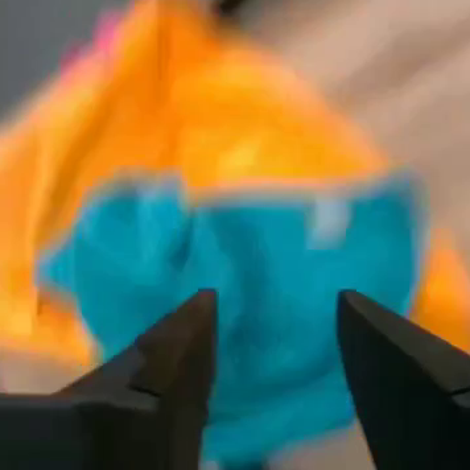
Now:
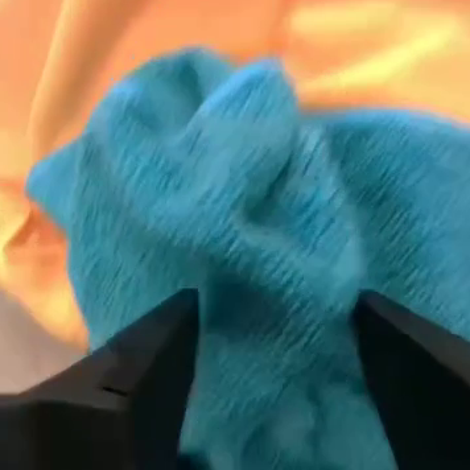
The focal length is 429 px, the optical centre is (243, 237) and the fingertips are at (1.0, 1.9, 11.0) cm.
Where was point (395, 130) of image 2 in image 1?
[242, 201]
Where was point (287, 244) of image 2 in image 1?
[200, 281]
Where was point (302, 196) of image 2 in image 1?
[202, 248]
